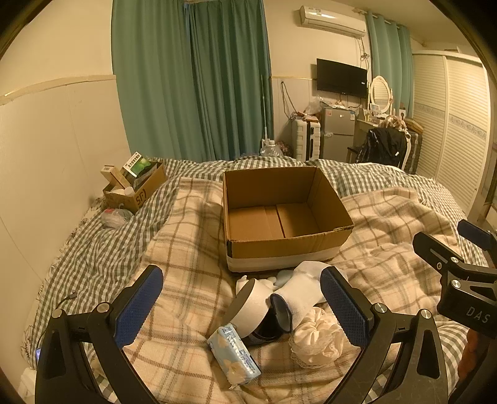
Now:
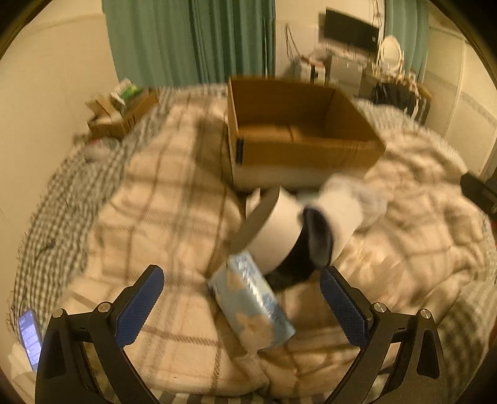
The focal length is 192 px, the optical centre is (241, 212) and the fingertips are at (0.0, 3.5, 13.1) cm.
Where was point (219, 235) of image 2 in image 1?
[216, 307]
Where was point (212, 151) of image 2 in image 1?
[211, 237]
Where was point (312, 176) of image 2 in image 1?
[290, 260]
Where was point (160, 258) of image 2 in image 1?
[174, 323]
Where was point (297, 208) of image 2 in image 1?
[268, 292]
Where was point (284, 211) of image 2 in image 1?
[257, 297]
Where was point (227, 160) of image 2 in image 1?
[223, 245]
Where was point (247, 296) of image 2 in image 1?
[230, 350]
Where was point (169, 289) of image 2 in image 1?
[180, 344]
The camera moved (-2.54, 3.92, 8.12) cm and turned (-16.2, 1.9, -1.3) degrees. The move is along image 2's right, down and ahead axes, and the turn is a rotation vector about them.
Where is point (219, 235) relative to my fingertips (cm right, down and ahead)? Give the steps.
Match in image 1: (216, 307)
Lens distortion: too large to triangulate
Depth by eye ~ 22.3 cm
Right of the camera = (x - centre x) * depth / focal length = (219 - 241) * 22.3 / 192 = -2.6 cm
Down from the camera = (y - centre y) * depth / focal length = (235 - 212) * 22.3 / 192 = 2.7 cm
Offset = (right, down, depth) - fingertips = (-2.6, 2.7, 22.3) - (0.0, 3.5, 13.1) = (-2.6, -0.8, 9.2) cm
Would closing now pinch that exact spot? no
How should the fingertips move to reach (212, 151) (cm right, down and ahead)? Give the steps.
Match in image 1: (211, 237)
Lens distortion: too large to triangulate
Depth by eye ~ 28.7 cm
Right of the camera ~ -4.5 cm
Down from the camera ~ -9.6 cm
Offset = (right, down, depth) - fingertips = (-4.5, -9.6, 28.7) - (0.0, 3.5, 13.1) = (-4.5, -13.1, 15.6) cm
Would closing now pinch that exact spot? no
